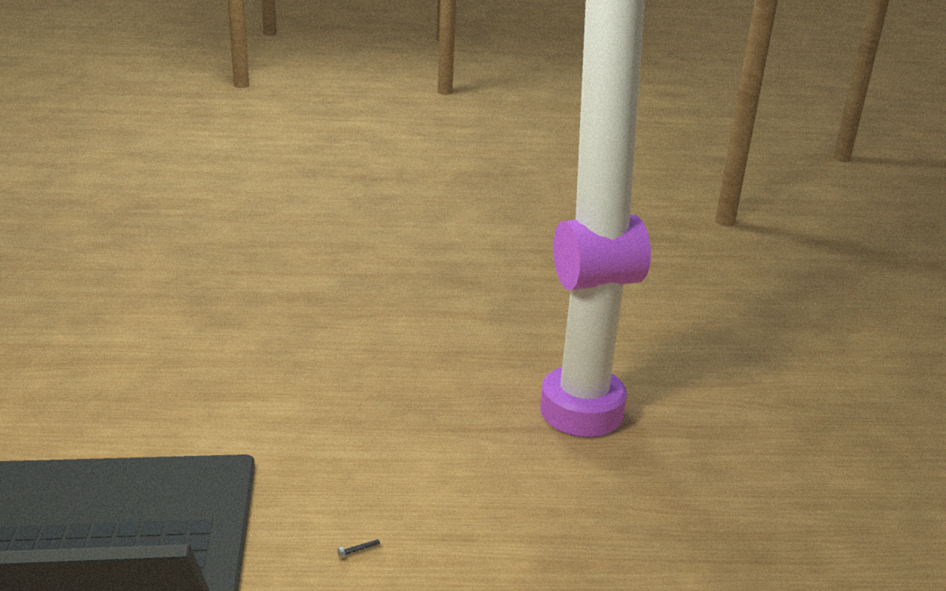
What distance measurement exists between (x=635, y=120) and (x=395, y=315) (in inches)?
16.10

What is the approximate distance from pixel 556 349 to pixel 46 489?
0.525 meters

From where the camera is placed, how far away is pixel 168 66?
6.365ft

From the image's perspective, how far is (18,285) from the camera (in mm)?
1152

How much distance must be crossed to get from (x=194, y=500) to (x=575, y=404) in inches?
13.85

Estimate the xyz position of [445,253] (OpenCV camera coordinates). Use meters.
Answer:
(-0.036, -0.055, 1.278)

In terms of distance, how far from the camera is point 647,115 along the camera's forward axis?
1.809 meters

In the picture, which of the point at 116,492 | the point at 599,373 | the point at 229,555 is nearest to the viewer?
the point at 229,555

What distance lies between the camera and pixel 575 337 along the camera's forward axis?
91.7cm

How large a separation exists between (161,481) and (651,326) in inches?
22.34

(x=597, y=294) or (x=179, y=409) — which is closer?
(x=597, y=294)

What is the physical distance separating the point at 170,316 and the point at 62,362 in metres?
0.130

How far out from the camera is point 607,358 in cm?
92.5

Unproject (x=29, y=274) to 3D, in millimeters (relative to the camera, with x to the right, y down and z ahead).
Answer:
(-526, -25, 1176)

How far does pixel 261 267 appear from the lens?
121.8 centimetres

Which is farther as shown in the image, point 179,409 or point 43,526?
point 179,409

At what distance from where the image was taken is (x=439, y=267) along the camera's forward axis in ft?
4.070

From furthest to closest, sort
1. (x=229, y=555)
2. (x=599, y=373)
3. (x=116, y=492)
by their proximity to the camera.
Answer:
(x=599, y=373) → (x=116, y=492) → (x=229, y=555)

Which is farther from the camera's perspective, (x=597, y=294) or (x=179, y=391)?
(x=179, y=391)

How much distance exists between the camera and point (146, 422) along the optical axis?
36.80 inches

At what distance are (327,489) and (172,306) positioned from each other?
0.375 m

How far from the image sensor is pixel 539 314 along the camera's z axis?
114.9 centimetres

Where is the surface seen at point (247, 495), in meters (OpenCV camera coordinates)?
(-0.189, 0.168, 0.834)
